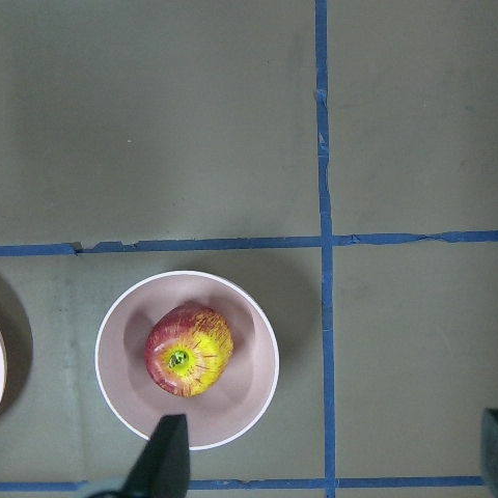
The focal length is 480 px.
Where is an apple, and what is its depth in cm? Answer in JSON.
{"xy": [188, 350], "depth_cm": 39.1}
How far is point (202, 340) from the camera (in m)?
0.395
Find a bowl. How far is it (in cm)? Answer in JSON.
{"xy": [221, 414], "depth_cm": 42.2}
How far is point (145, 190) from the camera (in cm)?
43.5
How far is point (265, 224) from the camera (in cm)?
43.6
